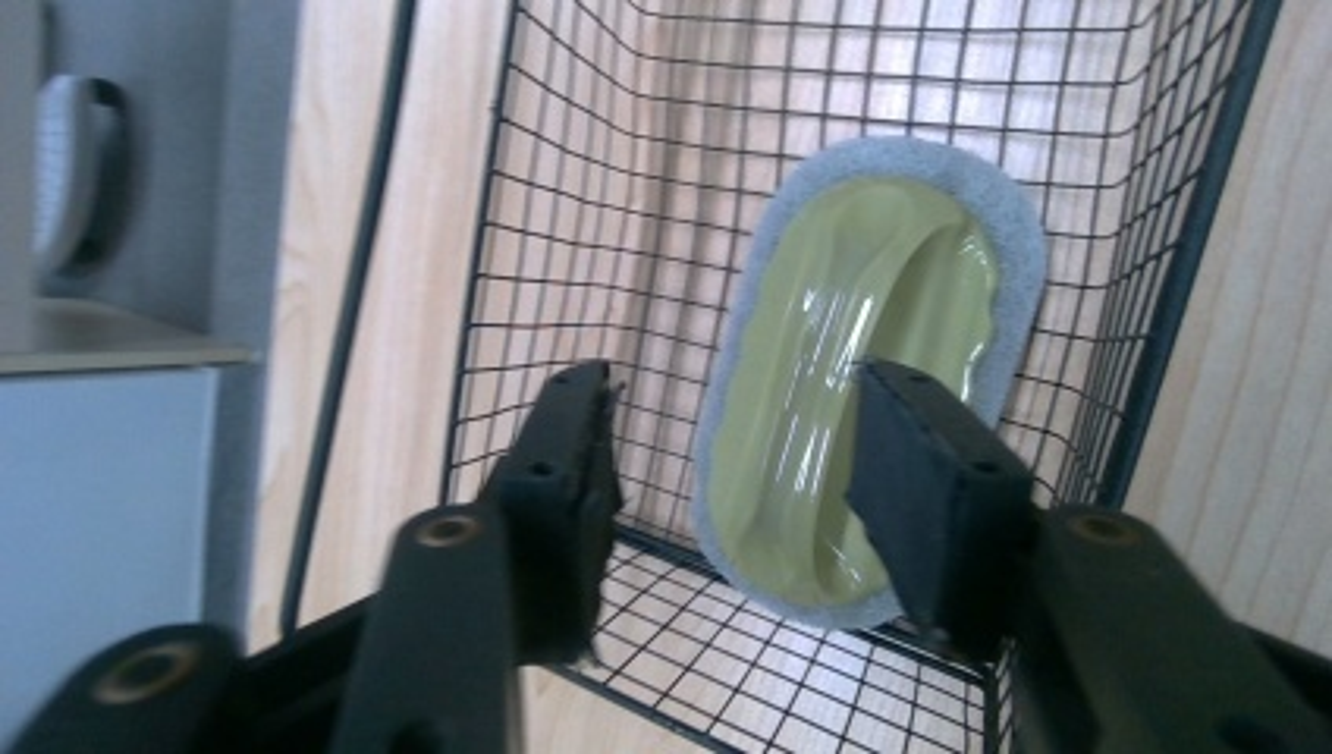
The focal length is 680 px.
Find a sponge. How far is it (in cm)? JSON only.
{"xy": [893, 268], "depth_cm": 16.3}
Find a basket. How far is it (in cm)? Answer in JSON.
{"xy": [673, 102], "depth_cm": 22.9}
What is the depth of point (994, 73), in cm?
18.7
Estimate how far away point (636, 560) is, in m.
0.248
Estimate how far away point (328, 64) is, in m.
0.302
